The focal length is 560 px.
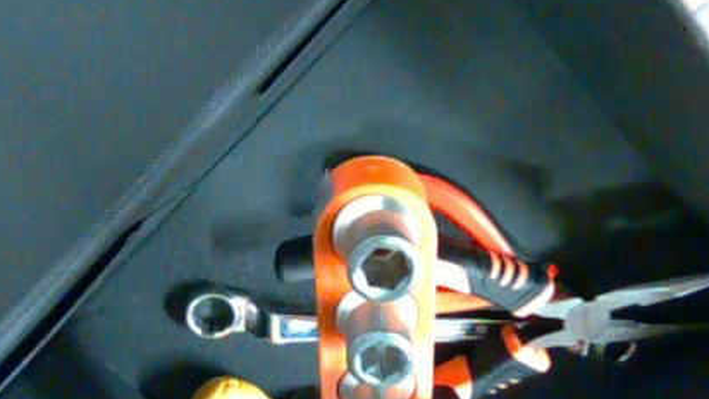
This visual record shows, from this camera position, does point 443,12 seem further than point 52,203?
Yes

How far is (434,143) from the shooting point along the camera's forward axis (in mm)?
194

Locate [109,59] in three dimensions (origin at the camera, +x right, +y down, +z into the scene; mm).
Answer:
(-49, -28, 115)

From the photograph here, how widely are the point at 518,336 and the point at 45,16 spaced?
164mm

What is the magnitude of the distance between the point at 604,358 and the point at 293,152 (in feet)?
0.453

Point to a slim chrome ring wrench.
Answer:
[236, 317]

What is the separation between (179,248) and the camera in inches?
7.73

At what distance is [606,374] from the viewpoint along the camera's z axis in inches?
8.48

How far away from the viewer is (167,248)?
0.196 meters

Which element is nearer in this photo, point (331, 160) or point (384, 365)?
point (384, 365)

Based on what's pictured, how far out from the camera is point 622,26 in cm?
13.9

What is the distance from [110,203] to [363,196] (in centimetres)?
6.1

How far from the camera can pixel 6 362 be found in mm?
123

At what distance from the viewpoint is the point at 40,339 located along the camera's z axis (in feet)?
0.453

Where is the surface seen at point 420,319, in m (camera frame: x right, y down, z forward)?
(0.010, 0.017, 0.079)

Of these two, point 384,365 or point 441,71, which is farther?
point 441,71

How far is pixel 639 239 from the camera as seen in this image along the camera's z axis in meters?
0.207

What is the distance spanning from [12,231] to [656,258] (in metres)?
0.209
